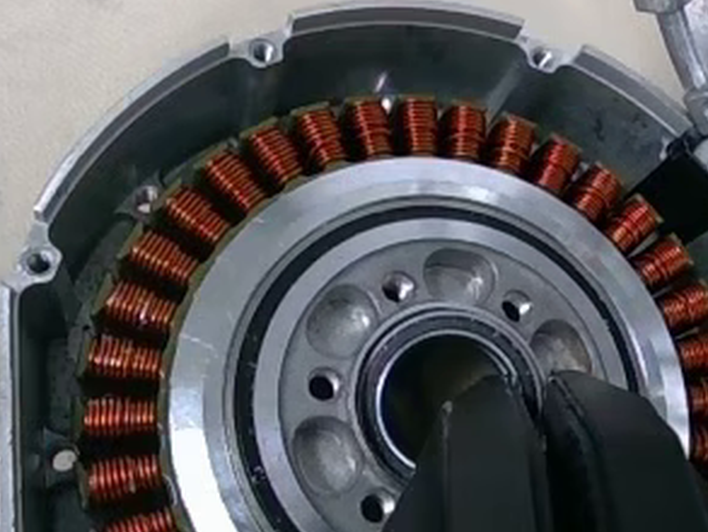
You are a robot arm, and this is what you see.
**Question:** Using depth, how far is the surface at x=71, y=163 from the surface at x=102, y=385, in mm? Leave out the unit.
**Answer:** 23

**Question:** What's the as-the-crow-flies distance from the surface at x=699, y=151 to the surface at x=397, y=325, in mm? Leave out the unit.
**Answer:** 44

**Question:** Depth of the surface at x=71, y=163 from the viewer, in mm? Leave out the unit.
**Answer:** 100

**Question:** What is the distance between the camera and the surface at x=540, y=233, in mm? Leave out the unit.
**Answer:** 115

